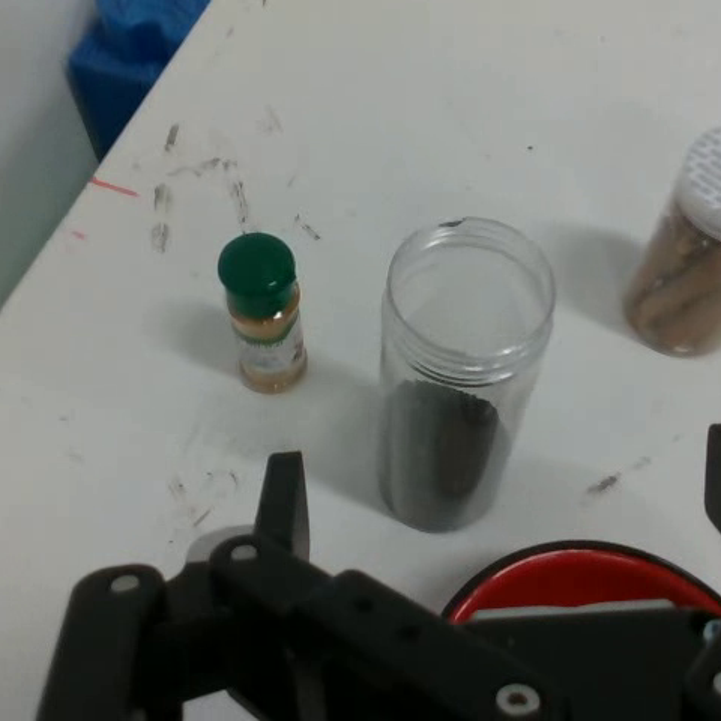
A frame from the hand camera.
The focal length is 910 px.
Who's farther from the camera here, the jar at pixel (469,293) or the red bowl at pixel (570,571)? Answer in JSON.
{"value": "red bowl"}
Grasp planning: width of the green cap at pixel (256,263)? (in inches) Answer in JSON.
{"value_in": 1.4}
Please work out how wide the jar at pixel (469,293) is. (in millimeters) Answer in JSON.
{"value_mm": 60}
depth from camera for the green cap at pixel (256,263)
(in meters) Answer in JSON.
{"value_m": 0.425}
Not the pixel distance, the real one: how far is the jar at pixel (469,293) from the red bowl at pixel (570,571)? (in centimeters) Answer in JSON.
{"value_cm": 14.4}
